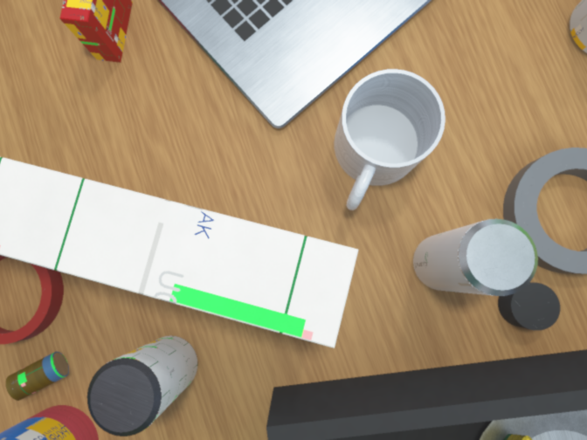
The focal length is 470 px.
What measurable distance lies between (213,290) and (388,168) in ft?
0.657

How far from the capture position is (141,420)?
1.042 ft

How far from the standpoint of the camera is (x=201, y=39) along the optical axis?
1.571ft

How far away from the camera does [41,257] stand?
10.44 inches

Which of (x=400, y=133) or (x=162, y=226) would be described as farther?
(x=400, y=133)

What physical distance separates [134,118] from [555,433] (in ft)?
1.640

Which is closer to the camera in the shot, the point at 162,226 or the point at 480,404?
the point at 162,226

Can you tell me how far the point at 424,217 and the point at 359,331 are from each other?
0.127 m

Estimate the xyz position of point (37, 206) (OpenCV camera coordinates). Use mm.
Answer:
(-151, -8, 269)

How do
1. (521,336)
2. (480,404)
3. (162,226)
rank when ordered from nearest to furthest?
(162,226) < (480,404) < (521,336)

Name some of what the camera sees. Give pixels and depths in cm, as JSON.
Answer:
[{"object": "mug", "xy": [387, 129], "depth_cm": 47.5}, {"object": "battery", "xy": [37, 375], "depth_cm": 42.5}, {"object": "can", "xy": [478, 258], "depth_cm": 33.1}]

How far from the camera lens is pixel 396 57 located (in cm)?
48.9

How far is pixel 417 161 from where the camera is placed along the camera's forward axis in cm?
39.4

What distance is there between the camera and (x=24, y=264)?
463 mm

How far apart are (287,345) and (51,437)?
0.218 metres

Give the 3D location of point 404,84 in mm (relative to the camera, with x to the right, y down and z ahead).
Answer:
(97, -119, 421)

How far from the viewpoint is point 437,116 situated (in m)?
0.409

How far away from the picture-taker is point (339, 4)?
48.3 cm
